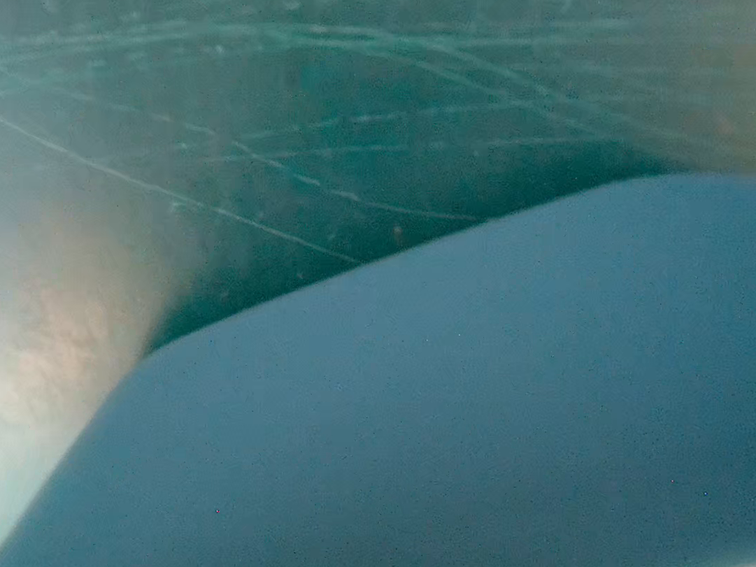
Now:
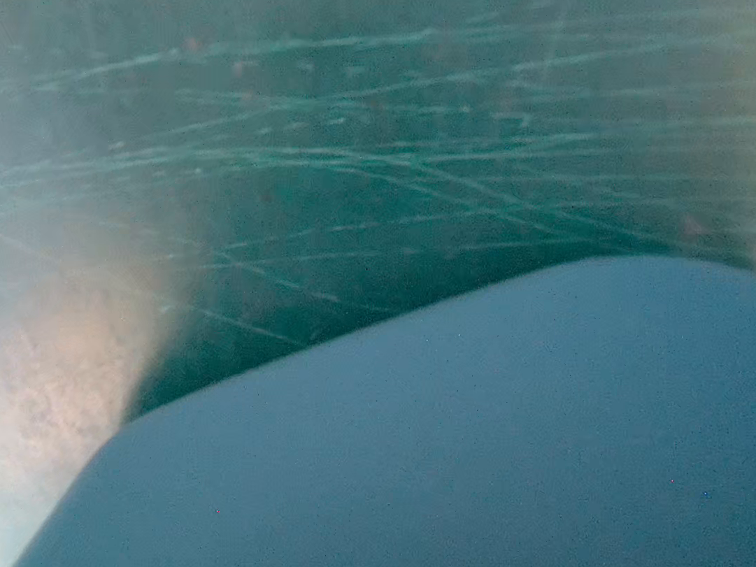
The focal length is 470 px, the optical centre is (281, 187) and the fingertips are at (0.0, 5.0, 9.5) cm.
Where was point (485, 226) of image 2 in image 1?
[516, 120]
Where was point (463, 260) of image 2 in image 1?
[491, 157]
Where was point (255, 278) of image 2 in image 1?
[273, 173]
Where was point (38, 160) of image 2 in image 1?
[44, 31]
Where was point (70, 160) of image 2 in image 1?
[80, 32]
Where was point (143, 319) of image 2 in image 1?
[150, 216]
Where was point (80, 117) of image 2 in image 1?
out of view
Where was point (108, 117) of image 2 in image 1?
out of view
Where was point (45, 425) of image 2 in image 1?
[39, 335]
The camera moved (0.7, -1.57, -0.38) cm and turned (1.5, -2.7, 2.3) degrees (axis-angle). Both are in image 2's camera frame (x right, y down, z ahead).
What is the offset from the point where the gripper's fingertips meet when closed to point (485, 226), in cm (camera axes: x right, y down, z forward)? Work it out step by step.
Match in image 1: (516, 120)
Lens distortion: small
Without the rotation = (516, 120) rotated by (-1.5, 2.7, -2.3) degrees = (541, 121)
Shift in y = 121 - 226 = -105 px
Pixels from centre = 121 - 187 = -66 px
Depth = (focal length · move down - pixels from centre · move ahead) / shift = (470 · (-1.57) - (-66) · (-0.38)) / (-105) = (-737.9 - 25.08) / (-105) = -762.98 / (-105) = 7.3 cm
Right of the camera = (x - centre x) · depth / focal length = (485 - 281) · 7.3 / 470 = 3.2 cm
Down from the camera = (y - centre y) · depth / focal length = (226 - 187) · 7.3 / 470 = 0.6 cm
From the fingertips = (right, down, depth) - fingertips = (3.2, 0.6, 7.3) - (0.0, 5.0, 9.5) = (3.2, -4.4, -2.2) cm
Between the fingers? no
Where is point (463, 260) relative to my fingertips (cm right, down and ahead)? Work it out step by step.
Match in image 1: (491, 157)
Lens distortion: small
Without the rotation = (491, 157) rotated by (-1.5, 2.7, -2.3) degrees = (517, 160)
Shift in y = 160 - 260 = -100 px
Pixels from centre = 160 - 187 = -27 px
Depth = (focal length · move down - pixels from centre · move ahead) / shift = (470 · (-1.57) - (-27) · (-0.38)) / (-100) = (-737.9 - 10.26) / (-100) = -748.16 / (-100) = 7.5 cm
Right of the camera = (x - centre x) · depth / focal length = (463 - 281) · 7.5 / 470 = 2.9 cm
Down from the camera = (y - centre y) · depth / focal length = (260 - 187) · 7.5 / 470 = 1.2 cm
From the fingertips = (right, down, depth) - fingertips = (2.9, 1.2, 7.5) - (0.0, 5.0, 9.5) = (2.9, -3.8, -2.0) cm
Between the fingers? no
